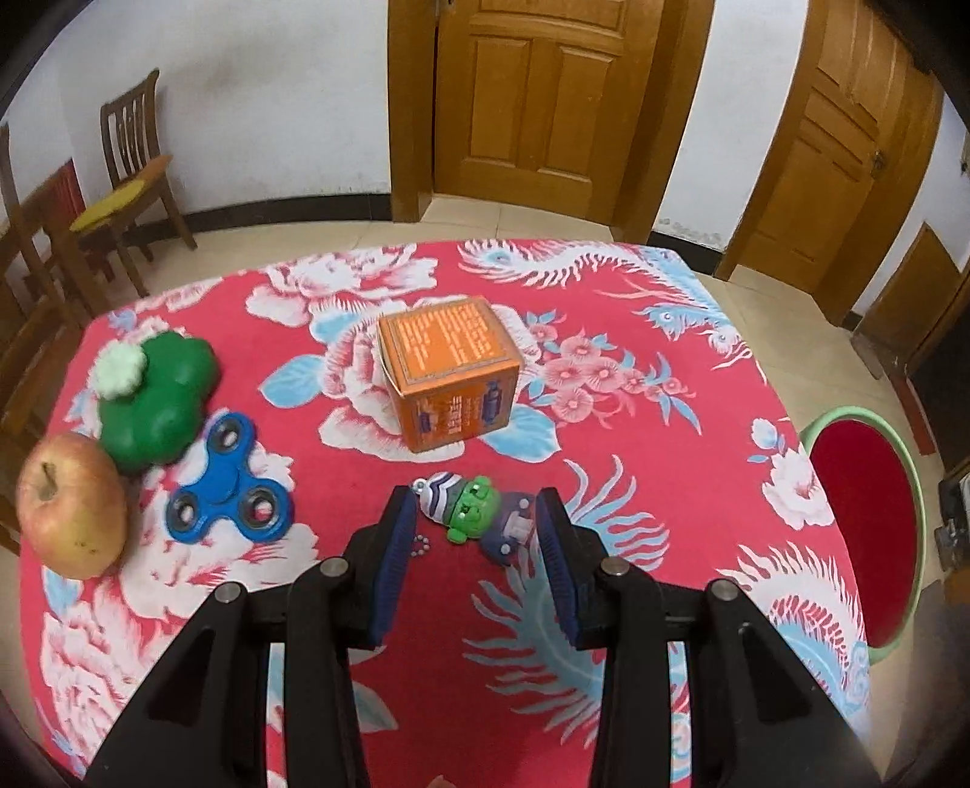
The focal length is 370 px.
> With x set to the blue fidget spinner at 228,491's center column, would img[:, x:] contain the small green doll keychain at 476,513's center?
Yes.
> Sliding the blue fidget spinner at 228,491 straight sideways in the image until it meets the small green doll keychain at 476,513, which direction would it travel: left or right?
Right.
